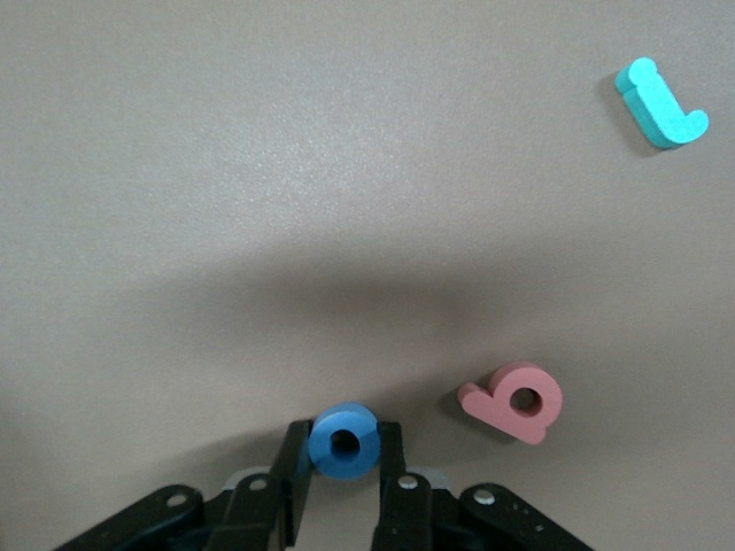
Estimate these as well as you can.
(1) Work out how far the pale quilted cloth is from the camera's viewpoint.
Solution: I can't tell, because I don't see any pale quilted cloth.
(2) What distance separates the surface at (278, 295) from the surface at (712, 234)?
Solution: 154mm
(3) Tell me how far into the scene the salmon-pink letter sits, measured from the camera.
Solution: 161mm
